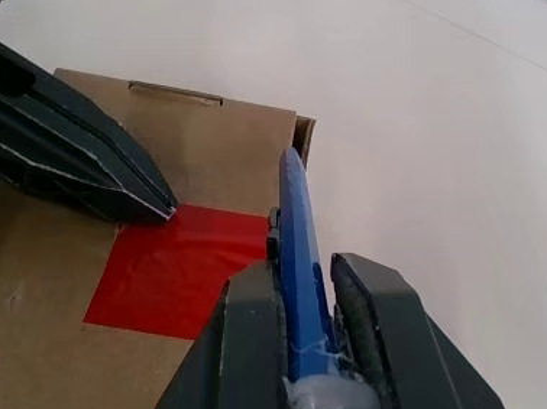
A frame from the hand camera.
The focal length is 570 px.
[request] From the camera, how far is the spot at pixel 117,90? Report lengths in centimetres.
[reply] 21.0 centimetres
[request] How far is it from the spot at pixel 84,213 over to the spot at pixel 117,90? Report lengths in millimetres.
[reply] 56 millimetres
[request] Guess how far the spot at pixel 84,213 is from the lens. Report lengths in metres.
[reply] 0.176 metres
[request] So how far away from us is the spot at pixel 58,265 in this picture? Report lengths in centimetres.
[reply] 16.6 centimetres
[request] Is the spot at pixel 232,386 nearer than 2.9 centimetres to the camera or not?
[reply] no
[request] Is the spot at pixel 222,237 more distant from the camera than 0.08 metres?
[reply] yes
